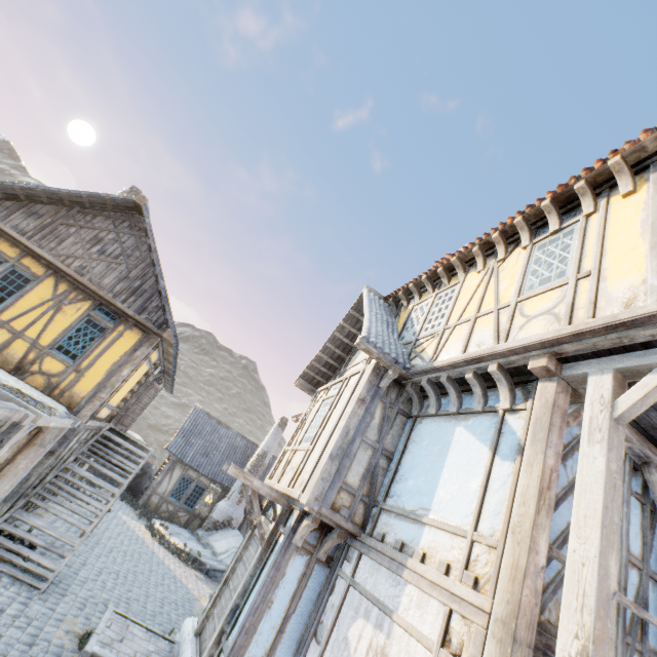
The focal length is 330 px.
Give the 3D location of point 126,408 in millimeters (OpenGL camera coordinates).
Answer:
(-8213, -3239, -13375)

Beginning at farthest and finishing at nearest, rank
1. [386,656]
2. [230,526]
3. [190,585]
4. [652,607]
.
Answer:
[230,526] → [190,585] → [652,607] → [386,656]

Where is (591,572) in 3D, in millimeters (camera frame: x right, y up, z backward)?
(2215, -2051, -2764)

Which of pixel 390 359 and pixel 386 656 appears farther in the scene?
pixel 390 359

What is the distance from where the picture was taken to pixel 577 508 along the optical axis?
3.14 metres

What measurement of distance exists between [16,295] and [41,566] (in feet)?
22.5

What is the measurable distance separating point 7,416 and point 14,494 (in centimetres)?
450

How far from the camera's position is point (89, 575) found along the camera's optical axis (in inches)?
345

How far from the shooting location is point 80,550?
9.73 metres

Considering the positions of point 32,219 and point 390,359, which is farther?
point 32,219

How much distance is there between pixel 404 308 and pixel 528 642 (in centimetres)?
705

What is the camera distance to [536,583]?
125 inches

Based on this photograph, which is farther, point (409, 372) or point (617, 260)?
point (409, 372)

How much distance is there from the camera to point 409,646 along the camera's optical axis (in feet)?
12.6

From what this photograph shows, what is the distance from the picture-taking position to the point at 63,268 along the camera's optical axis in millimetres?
9188

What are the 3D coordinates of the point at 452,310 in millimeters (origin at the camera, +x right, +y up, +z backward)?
(2558, 371, -6793)

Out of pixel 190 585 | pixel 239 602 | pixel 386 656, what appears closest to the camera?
pixel 386 656

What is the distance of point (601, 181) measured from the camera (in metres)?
5.09

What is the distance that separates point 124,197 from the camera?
9.82 m

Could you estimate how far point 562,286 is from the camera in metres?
4.59

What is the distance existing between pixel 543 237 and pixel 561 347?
2.53 meters

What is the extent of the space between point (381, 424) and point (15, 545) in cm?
862

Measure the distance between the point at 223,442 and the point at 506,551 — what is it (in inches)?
807
